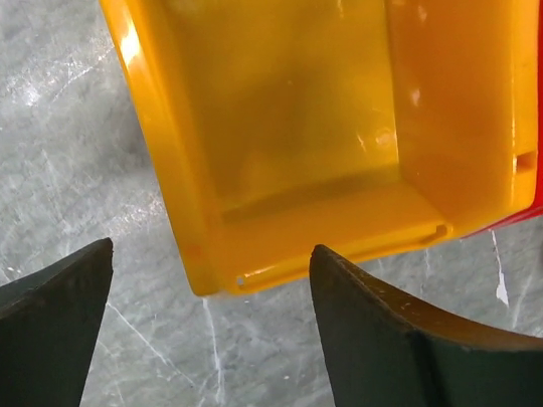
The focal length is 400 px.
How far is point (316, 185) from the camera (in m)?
0.21
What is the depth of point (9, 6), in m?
0.17
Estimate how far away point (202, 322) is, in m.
0.24
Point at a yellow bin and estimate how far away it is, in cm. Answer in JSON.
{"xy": [344, 105], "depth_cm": 19.2}
